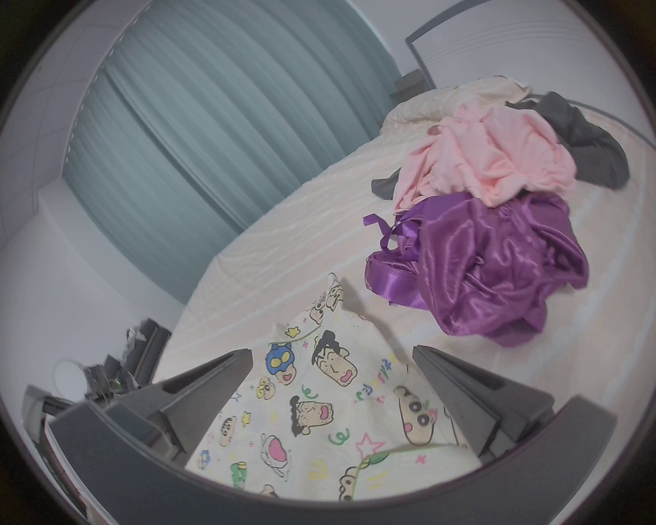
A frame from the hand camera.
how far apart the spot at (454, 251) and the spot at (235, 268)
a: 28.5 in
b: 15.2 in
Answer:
a
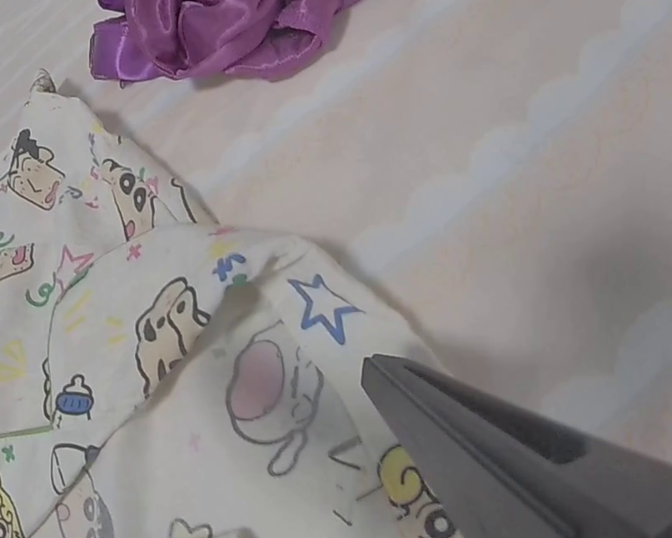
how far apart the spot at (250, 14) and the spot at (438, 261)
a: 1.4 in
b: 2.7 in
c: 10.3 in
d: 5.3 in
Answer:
d
